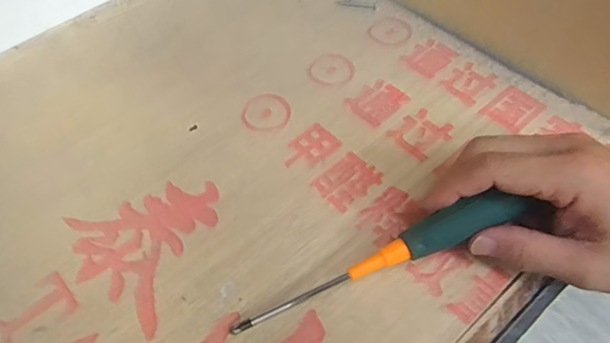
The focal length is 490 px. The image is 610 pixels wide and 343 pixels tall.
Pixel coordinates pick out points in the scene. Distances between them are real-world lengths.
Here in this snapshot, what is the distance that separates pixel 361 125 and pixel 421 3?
14.2cm

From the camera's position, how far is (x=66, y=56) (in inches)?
15.98

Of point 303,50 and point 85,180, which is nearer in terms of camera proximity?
point 85,180

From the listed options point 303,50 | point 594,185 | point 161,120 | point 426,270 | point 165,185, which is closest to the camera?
point 594,185

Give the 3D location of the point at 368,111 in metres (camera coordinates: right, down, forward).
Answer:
(0.047, -0.045, 0.369)

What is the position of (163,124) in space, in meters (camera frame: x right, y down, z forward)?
(-0.106, -0.035, 0.365)

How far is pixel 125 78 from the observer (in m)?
0.39

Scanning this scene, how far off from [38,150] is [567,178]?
13.64 inches

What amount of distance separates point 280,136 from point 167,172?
3.32 inches

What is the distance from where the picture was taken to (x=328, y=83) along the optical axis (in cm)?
38.8

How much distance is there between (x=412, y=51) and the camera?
1.333ft

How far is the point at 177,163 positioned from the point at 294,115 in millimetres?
94

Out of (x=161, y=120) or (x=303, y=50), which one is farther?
(x=303, y=50)

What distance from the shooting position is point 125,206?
0.32 metres

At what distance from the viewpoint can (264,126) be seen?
1.192 feet

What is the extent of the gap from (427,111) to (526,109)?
0.07 meters

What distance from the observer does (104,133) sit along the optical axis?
0.37 m

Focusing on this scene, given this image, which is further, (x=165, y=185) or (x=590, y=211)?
(x=165, y=185)

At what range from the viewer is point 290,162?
344 millimetres

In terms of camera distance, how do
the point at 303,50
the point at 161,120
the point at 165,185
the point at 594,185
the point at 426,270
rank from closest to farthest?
the point at 594,185 → the point at 426,270 → the point at 165,185 → the point at 161,120 → the point at 303,50

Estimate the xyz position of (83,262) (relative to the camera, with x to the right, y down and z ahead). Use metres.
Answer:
(-0.137, 0.057, 0.298)

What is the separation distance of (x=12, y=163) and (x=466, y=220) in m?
0.31

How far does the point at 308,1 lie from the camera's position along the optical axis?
444 millimetres
